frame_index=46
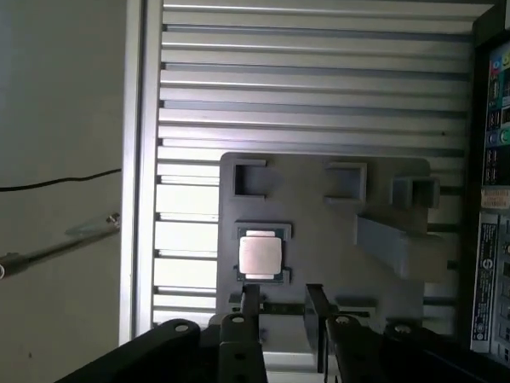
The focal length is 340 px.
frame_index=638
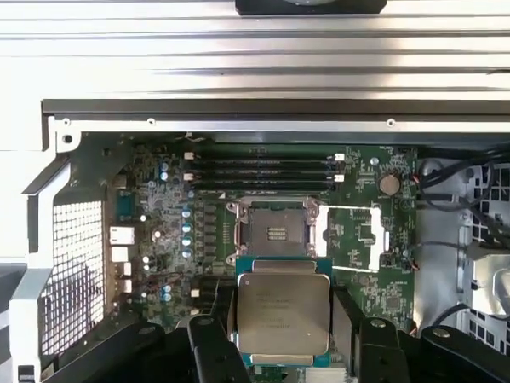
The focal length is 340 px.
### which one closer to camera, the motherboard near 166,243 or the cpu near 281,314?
The cpu.

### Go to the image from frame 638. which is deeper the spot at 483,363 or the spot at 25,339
The spot at 25,339.

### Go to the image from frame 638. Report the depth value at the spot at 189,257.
~0.349 m.

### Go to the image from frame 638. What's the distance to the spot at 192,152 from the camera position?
~0.331 m.

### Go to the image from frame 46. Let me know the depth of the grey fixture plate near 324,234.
~0.348 m.

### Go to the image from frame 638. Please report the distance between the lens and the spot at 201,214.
~0.348 m.

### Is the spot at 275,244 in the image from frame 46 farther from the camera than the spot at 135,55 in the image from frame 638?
Yes.

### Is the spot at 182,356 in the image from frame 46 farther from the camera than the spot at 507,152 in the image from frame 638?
No.

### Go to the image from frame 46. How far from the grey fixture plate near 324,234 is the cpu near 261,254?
~0.070 m.

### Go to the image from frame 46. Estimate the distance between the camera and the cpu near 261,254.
~0.334 m.

